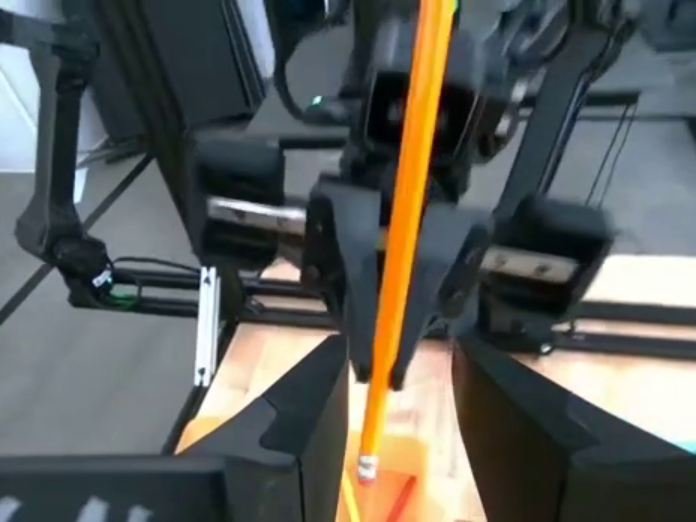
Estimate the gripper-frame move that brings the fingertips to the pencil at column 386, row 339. Left 0.002 m; down 0.026 m; forward 0.055 m
